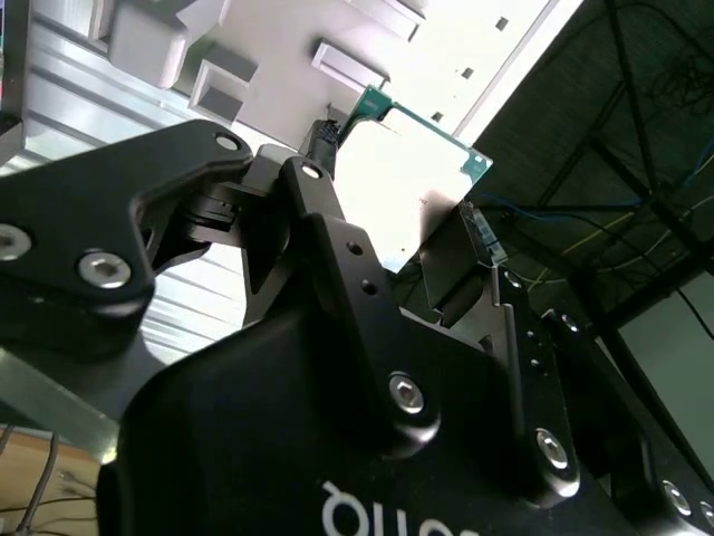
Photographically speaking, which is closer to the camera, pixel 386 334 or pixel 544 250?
pixel 386 334

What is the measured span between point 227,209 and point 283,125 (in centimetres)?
27.5

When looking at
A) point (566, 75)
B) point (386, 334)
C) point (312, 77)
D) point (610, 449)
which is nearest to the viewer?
point (386, 334)

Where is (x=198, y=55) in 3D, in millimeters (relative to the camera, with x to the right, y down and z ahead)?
(-116, -157, 326)

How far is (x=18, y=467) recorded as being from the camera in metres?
0.987

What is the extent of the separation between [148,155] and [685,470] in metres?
0.132

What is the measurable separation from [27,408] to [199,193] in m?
0.054

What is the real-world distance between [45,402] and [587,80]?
1.332 meters

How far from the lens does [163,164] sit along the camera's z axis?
89mm

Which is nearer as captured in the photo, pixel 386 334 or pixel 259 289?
pixel 386 334

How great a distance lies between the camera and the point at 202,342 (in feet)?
1.778

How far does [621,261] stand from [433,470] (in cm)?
168.3

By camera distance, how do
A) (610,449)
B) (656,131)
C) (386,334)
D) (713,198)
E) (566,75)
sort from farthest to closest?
(713,198)
(656,131)
(566,75)
(610,449)
(386,334)

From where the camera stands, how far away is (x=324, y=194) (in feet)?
0.345

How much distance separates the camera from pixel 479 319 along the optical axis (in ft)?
0.383

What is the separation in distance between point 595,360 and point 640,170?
1.437m

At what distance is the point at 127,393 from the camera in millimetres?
63

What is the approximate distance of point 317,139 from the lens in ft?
0.439

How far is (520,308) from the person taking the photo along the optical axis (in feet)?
0.364

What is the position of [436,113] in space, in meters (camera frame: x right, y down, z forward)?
(0.067, -0.125, 0.362)

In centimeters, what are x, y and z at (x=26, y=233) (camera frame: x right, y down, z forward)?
(-4.6, -0.5, 6.1)

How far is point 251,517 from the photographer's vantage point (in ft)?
0.168

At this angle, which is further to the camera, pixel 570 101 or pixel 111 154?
pixel 570 101
